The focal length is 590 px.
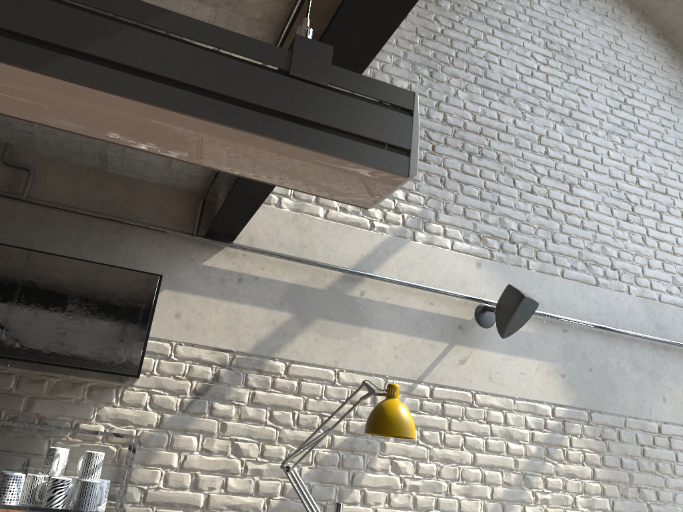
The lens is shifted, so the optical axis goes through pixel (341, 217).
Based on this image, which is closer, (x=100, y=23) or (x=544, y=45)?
(x=100, y=23)

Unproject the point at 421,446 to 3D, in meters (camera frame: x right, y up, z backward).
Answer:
(0.41, -1.19, -3.06)

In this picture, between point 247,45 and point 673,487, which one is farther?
point 673,487

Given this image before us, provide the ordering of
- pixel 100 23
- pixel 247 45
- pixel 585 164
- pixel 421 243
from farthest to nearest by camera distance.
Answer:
1. pixel 585 164
2. pixel 421 243
3. pixel 247 45
4. pixel 100 23

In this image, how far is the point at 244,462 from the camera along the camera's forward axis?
2711 millimetres

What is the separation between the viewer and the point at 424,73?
12.7 ft

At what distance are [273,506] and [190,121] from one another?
252cm

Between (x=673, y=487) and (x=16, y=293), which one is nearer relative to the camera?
(x=16, y=293)

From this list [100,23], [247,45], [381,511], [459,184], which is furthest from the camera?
[459,184]

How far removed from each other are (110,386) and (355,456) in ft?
3.98

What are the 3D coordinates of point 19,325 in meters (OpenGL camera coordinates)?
(-1.20, -0.40, -2.21)

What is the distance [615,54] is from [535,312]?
2413mm

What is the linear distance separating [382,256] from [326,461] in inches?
43.6

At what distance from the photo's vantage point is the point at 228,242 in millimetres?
2952

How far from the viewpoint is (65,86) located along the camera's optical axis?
23.1 inches

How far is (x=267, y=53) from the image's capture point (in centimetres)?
67

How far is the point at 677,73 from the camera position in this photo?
4.91 meters

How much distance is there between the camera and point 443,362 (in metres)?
3.25

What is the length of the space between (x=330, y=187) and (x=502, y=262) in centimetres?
307

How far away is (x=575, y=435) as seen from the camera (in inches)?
135

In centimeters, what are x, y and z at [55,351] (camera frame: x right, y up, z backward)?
(-108, -50, -222)

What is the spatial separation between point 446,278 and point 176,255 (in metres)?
1.53

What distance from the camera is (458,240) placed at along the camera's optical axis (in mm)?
3553
